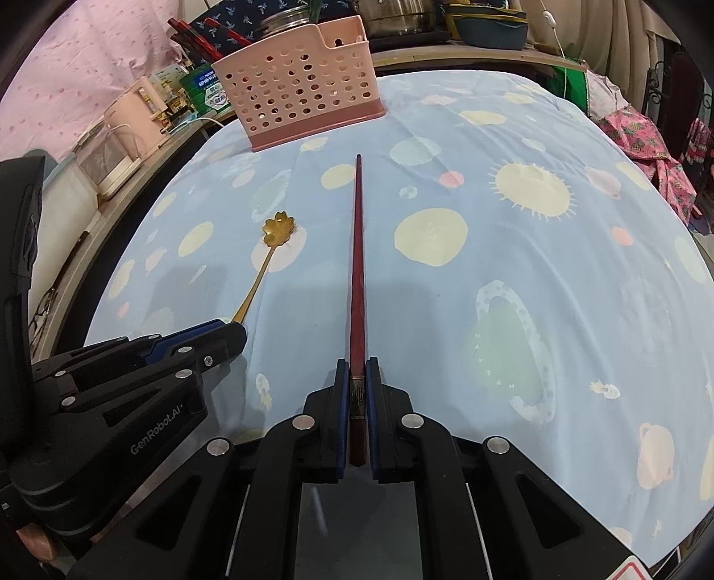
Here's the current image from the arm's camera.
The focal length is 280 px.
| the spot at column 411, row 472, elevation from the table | 1.7 inches. |
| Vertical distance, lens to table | 4.8 inches. |
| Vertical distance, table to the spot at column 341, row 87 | 1.8 inches. |
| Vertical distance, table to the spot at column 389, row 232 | 0.0 inches. |
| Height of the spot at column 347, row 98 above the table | 1.1 inches. |
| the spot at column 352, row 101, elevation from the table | 0.9 inches. |
